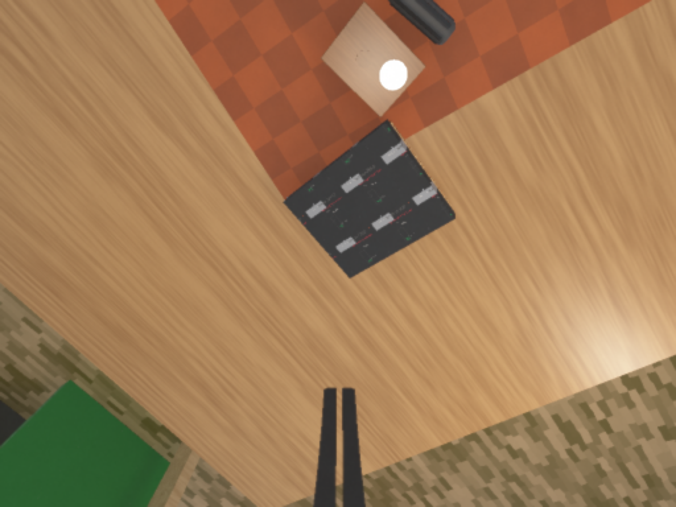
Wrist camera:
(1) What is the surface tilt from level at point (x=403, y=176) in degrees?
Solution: ~10°.
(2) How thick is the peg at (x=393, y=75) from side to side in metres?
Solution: ~0.021 m.
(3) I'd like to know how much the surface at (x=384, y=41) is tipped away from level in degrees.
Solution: ~0°.
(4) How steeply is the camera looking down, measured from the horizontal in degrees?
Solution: ~64°.
